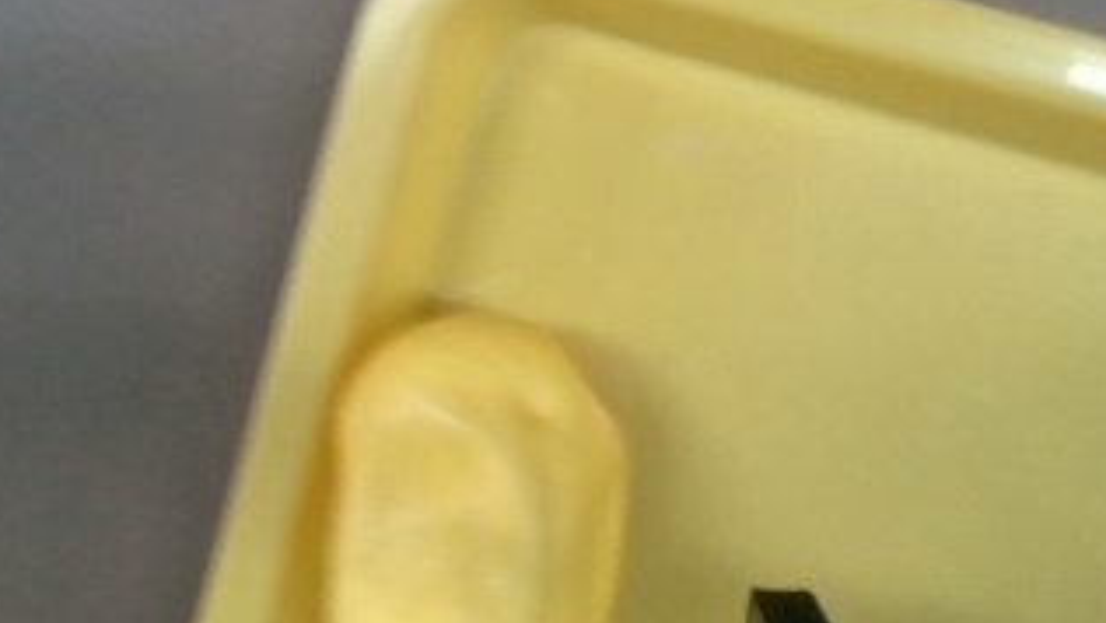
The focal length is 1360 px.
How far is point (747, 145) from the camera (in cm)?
29.0
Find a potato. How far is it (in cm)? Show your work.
Location: (477, 537)
Edges: (327, 541), (620, 559)
Apparent span = sqrt((620 - 327)^2 + (559 - 541)^2) = 294 px
True span ≈ 6.3 cm
Distance from the camera = focal length * true span / apparent span = 1360 * 6.3 / 294 = 29.1 cm
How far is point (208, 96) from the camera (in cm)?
31.9
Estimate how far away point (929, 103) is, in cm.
27.2
